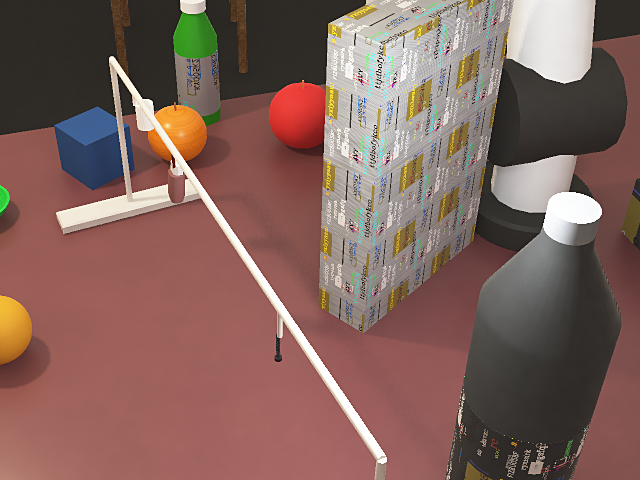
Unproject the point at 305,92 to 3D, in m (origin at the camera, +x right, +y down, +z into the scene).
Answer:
(-0.017, -0.177, 1.081)

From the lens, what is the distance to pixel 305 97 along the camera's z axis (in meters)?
1.076

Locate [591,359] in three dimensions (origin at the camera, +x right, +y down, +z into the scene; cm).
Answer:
(16.1, 7.1, 53.5)

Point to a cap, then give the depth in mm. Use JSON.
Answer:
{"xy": [142, 118], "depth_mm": 863}

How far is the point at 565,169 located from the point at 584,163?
7.16 inches

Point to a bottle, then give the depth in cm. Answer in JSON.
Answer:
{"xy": [197, 62], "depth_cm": 110.1}

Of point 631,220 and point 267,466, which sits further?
point 631,220

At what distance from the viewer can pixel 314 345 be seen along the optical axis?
2.814 feet

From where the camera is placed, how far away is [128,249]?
962mm

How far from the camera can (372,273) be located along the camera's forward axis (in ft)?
2.724

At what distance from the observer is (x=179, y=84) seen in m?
1.132

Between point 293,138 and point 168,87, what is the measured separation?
1846 mm

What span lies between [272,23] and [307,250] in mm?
2389

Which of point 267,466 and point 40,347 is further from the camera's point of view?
point 40,347

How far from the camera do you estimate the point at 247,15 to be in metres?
3.266

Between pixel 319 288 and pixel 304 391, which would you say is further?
pixel 319 288

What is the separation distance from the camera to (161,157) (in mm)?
1077

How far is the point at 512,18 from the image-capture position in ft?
2.928

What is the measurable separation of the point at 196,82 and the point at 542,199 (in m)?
0.447
